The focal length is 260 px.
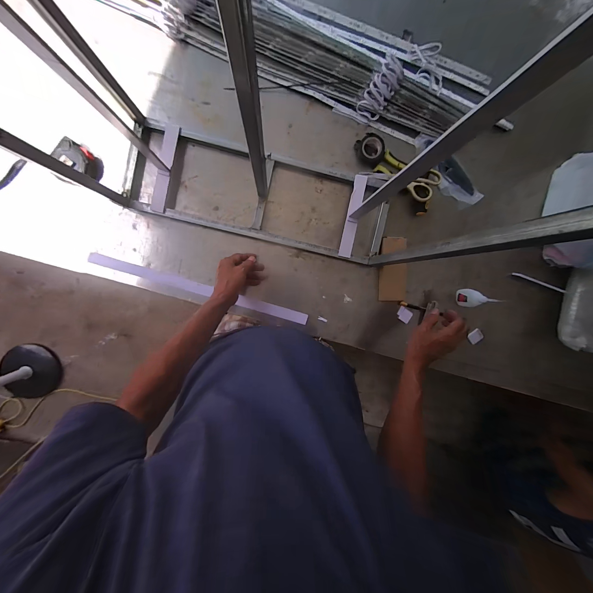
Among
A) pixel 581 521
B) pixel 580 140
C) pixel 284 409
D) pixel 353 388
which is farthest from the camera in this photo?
pixel 581 521

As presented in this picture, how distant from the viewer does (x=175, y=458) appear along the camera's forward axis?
23.0 cm

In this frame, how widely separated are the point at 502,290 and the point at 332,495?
2.457ft

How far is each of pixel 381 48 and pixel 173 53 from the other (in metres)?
0.476

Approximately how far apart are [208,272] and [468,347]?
69.8cm

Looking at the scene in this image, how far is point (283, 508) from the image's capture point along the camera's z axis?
0.192m

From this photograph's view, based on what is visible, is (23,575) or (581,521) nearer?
(23,575)

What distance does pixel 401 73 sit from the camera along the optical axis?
0.580 metres

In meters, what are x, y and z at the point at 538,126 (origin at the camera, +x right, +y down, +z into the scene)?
(0.767, -0.539, 0.817)

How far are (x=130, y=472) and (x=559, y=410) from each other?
161.5 centimetres

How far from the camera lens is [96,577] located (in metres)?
0.149

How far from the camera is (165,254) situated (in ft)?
2.017

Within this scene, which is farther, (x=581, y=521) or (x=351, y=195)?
(x=581, y=521)

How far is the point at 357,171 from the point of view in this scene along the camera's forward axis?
0.632 meters

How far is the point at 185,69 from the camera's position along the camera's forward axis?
0.585 metres

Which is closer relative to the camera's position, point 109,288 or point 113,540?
point 113,540

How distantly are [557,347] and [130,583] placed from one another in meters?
0.917

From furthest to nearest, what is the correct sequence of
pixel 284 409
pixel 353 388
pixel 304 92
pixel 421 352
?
pixel 304 92 → pixel 421 352 → pixel 353 388 → pixel 284 409

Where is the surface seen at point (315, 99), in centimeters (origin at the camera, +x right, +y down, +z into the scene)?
(4.5, -46.4, 60.9)

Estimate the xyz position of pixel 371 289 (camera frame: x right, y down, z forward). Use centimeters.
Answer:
(19.1, -1.8, 65.8)

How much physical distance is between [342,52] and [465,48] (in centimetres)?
28.9

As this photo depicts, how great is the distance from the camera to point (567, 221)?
205 millimetres

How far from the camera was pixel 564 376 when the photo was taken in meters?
0.666
